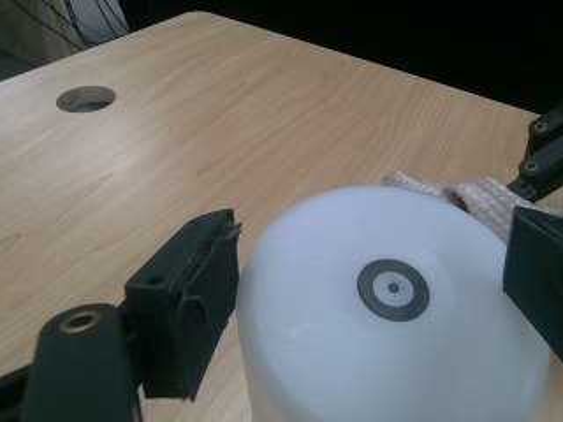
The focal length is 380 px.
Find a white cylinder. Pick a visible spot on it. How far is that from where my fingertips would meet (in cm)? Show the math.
Where the fingertips would meet: at (363, 236), depth ≈ 11.4 cm
White cylinder: at (389, 338), depth ≈ 8.0 cm
Forward = object depth - fingertip depth = 8.0 - 11.4 = -3.4 cm
Right of the fingertips ≈ 0.3 cm
Down from the fingertips ≈ 1.9 cm
Straight-line distance = sqrt(forward^2 + right^2 + down^2) = sqrt((-3.4)^2 + 0.3^2 + 1.9^2) = 3.9 cm
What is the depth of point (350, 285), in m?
0.087
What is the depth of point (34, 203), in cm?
26.3
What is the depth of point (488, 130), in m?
0.386
